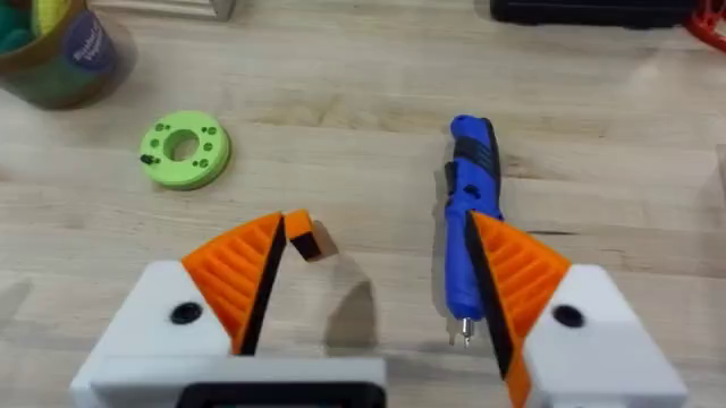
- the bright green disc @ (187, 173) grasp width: 3.5 in
